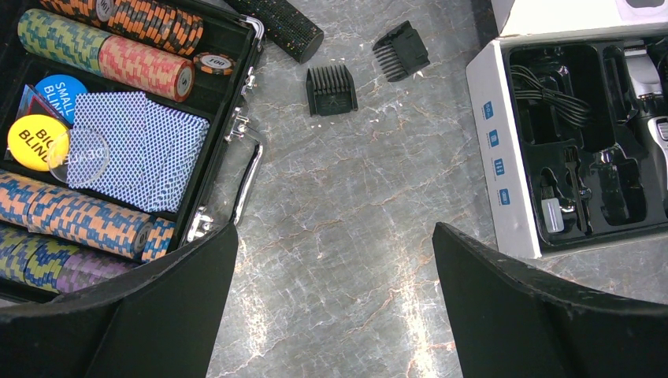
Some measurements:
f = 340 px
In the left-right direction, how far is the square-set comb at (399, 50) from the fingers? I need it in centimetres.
right: 6.7
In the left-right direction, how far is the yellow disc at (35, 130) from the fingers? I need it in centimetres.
left: 26.4
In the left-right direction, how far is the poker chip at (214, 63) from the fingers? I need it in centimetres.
left: 11.4
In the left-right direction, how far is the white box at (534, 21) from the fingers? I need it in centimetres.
right: 18.5
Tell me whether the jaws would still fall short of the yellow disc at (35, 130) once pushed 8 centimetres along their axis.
Yes
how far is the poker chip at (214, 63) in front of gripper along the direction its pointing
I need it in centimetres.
21.5
